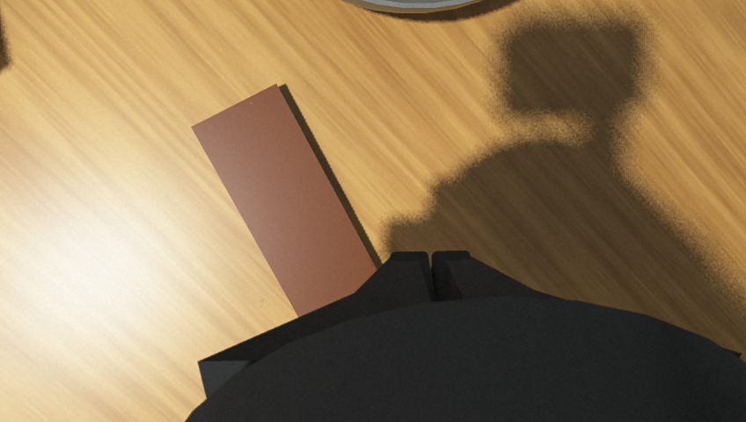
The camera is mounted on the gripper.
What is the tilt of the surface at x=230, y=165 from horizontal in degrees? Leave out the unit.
0
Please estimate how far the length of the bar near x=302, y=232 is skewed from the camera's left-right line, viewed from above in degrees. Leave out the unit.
62
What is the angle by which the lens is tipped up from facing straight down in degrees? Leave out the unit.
8
